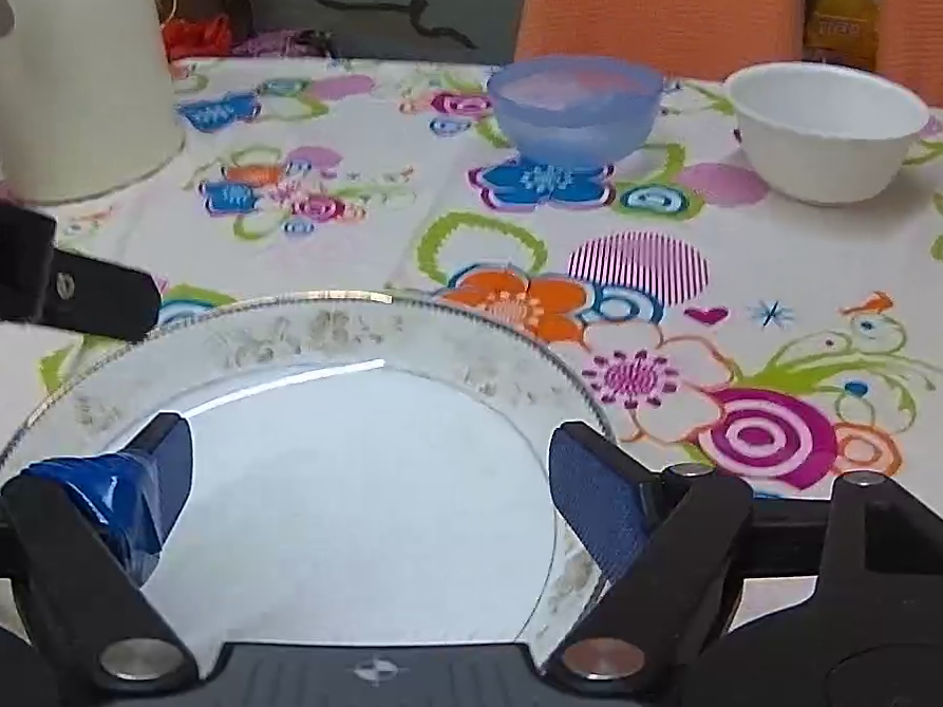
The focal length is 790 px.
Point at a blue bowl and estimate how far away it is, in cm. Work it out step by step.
Pixel: (558, 126)
Opposite edges: (494, 112), (657, 112)
Span in pixels = 657 − 494 = 163 px
Physical span ≈ 8.6 cm
Depth = focal length × physical span ÷ span in pixels = 790 × 8.6 ÷ 163 = 41.7 cm
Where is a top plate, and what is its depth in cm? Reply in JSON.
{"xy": [370, 441], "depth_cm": 21.5}
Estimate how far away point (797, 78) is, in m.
0.401
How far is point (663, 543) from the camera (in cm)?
7.6
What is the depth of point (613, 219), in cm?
37.1
